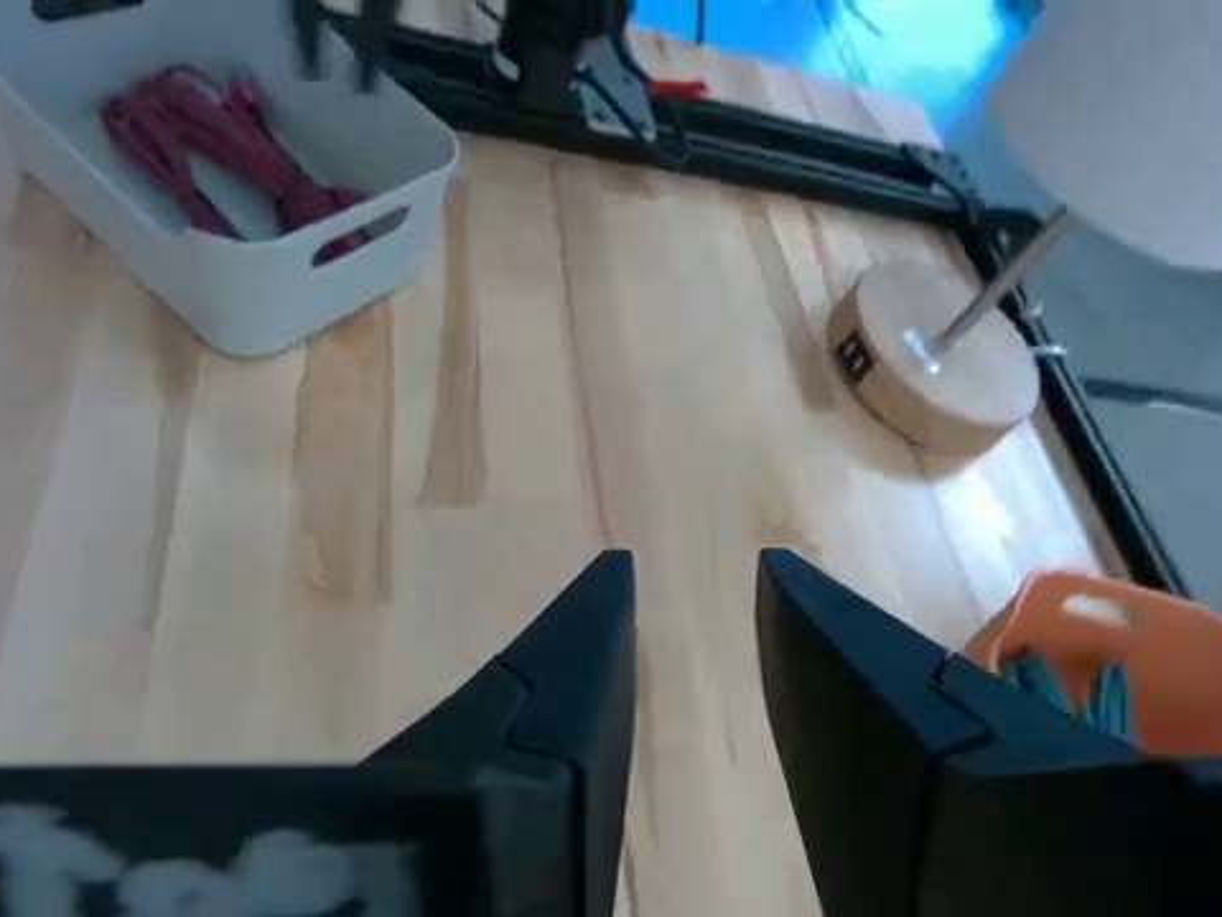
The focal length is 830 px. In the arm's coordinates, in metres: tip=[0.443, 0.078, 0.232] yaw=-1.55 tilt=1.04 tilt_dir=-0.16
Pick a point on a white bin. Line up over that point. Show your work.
White bin: at (245, 289)
Where the gripper would land: (472, 900)
Offset right in the picture ≈ -0.128 m
Offset up in the picture ≈ 0.210 m
Picture right, in the arm's axes = (cos(yaw), sin(yaw)) = (cos(-1.55), sin(-1.55)) = (0.021, -1.000)
Picture up, in the arm's axes = (-sin(yaw), cos(yaw)) = (1.000, 0.021)
Move = offset right · picture right + offset up · picture up = -0.128 · (0.021, -1.000) + 0.210 · (1.000, 0.021) = (0.207, 0.132) m
New position = tip + move = (0.443, 0.078) + (0.207, 0.132) = (0.650, 0.210) m
Distance to move = √(0.207² + 0.132²) = 0.246 m
Lined up before the move (within 0.02 m)? 0.246 ≥ 0.02, so no
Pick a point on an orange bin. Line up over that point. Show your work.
Orange bin: at (1207, 696)
Where the gripper would land: (472, 900)
Offset right in the picture ≈ 0.348 m
Offset up in the picture ≈ 0.100 m
Picture right, in the arm's axes = (cos(yaw), sin(yaw)) = (cos(-1.55), sin(-1.55)) = (0.021, -1.000)
Picture up, in the arm's axes = (-sin(yaw), cos(yaw)) = (1.000, 0.021)
Move = offset right · picture right + offset up · picture up = 0.348 · (0.021, -1.000) + 0.100 · (1.000, 0.021) = (0.107, -0.346) m
New position = tip + move = (0.443, 0.078) + (0.107, -0.346) = (0.550, -0.268) m
Distance to move = √(0.107² + (-0.346)²) = 0.362 m
Lined up before the move (within 0.02 m)? 0.362 ≥ 0.02, so no
